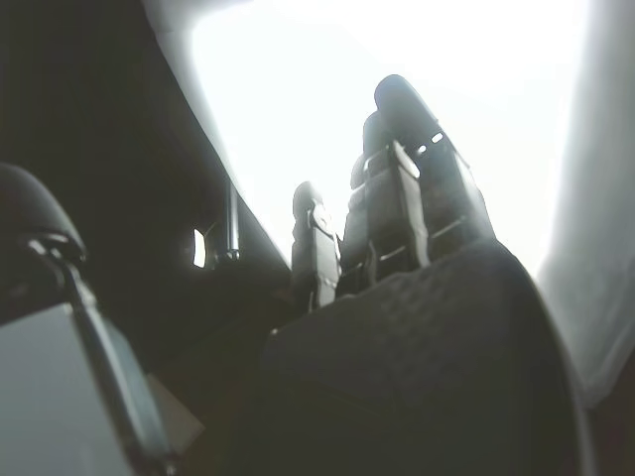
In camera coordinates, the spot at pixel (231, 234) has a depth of 67.4 centimetres.
